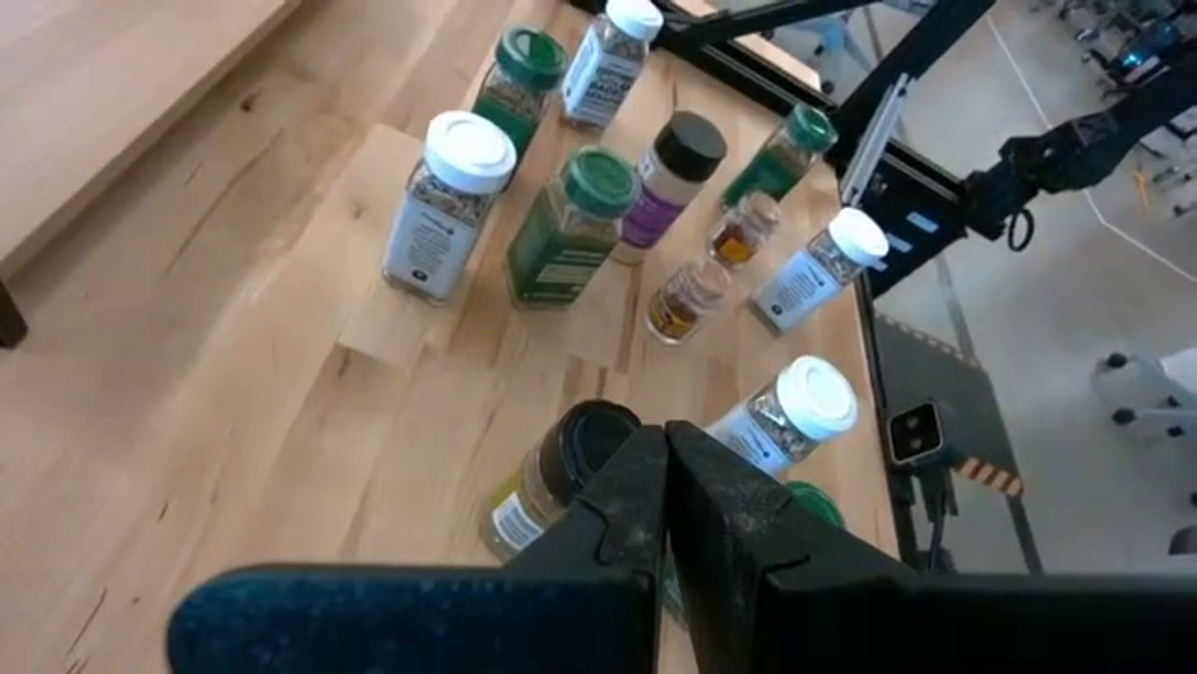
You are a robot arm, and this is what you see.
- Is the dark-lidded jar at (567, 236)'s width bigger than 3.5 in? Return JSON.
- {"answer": false}
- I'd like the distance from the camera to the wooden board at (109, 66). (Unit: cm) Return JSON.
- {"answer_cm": 30.2}
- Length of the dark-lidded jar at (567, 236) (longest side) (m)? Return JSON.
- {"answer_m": 0.112}
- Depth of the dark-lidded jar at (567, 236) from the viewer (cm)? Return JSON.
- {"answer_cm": 34.2}
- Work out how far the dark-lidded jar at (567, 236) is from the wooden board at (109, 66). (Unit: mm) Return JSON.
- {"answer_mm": 245}
